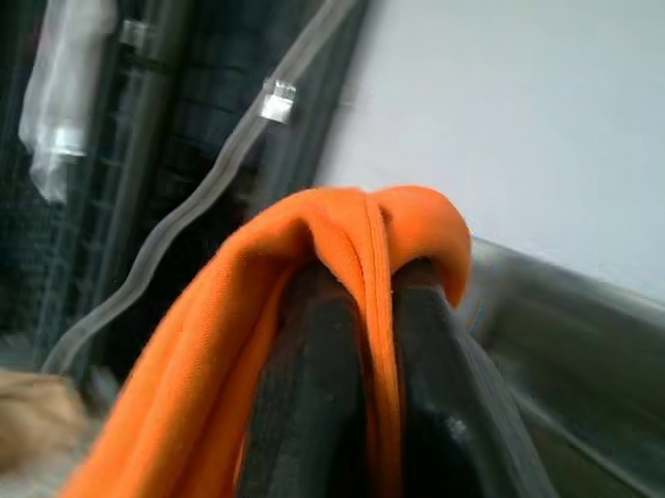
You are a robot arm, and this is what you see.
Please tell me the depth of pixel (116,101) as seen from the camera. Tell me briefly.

Looks like 940 mm.

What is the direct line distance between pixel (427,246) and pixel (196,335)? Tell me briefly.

Somewhere around 45 mm.

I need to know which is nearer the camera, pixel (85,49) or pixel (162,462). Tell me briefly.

Should be pixel (162,462).

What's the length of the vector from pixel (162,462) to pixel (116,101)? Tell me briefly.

Looks like 1045 mm.

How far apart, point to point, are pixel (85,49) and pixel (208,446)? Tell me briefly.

The distance is about 1045 mm.

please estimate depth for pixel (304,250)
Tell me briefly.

About 83 mm from the camera.

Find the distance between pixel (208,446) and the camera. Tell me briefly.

Somewhere near 71 mm.

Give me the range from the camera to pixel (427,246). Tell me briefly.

Around 79 mm.

